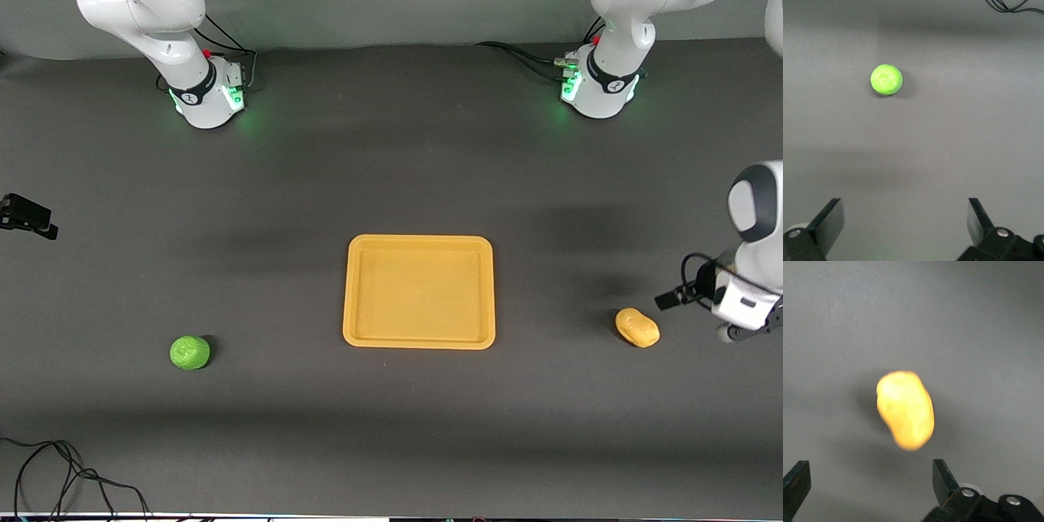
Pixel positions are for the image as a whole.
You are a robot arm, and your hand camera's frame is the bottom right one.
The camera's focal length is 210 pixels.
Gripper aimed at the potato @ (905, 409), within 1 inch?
Nope.
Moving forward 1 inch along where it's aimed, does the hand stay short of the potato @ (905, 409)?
Yep.
